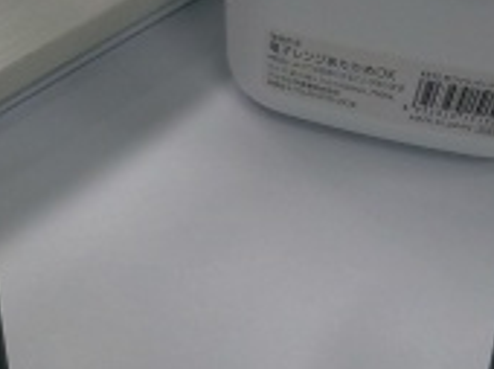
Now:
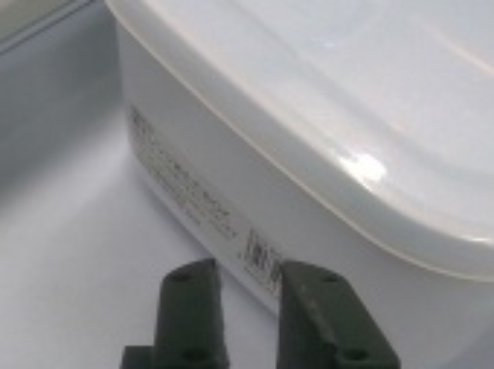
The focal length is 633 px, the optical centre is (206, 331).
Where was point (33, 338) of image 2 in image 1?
[195, 231]
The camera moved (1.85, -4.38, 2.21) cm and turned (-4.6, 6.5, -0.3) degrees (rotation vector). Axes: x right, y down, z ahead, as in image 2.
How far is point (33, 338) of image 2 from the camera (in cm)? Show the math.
In image 1: (195, 231)
Lens distortion: small
With the camera's turn undone = (195, 231) rotated by (4.6, -6.5, 0.3) degrees = (123, 177)
Parallax in y = 177 − 338 = -161 px
Pixels from centre = 177 − 331 = -154 px
Depth = (focal length × move down − pixels from centre × move ahead) ÷ parallax = (633 × (-4.38) − (-154) × 2.21) ÷ (-161) = (-2772.54 − (-340.34)) ÷ (-161) = -2432.2 ÷ (-161) = 15.1 cm
